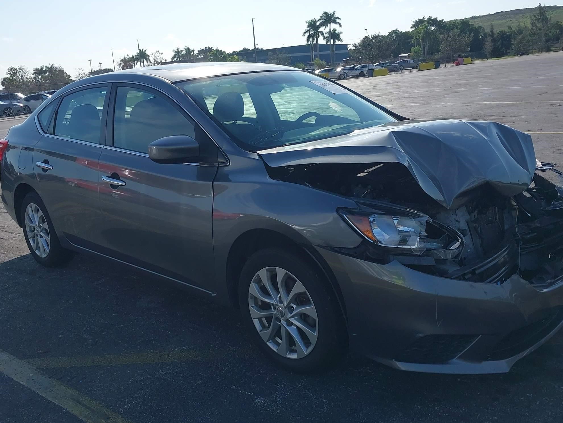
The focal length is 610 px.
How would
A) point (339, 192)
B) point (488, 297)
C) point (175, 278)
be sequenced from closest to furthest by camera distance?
point (488, 297)
point (339, 192)
point (175, 278)

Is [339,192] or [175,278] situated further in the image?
[175,278]

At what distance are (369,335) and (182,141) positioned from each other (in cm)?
158

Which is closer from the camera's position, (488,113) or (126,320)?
(126,320)

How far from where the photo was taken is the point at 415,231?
3.03 meters

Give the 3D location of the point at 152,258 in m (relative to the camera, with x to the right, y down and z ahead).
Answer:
(-0.90, 0.33, 4.21)

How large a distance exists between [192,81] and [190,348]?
184cm

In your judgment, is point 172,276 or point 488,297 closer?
point 488,297

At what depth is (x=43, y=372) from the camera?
12.3 ft

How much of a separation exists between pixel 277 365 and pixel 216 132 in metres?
1.47

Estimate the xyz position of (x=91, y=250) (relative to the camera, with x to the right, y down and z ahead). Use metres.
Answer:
(-1.53, 0.32, 4.87)

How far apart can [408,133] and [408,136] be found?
3 cm

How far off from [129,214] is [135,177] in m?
0.28

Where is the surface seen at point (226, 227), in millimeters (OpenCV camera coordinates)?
(-327, 92, 3583)

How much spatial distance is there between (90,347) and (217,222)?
130 cm

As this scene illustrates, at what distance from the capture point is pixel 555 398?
307 cm

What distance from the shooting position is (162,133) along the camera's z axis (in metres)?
4.14

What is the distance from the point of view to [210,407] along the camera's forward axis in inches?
127

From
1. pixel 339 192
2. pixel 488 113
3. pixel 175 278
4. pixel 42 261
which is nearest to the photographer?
pixel 339 192

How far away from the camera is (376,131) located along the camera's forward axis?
11.9 ft

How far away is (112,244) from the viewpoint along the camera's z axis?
180 inches

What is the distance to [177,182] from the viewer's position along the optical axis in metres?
3.90

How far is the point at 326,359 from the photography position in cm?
327
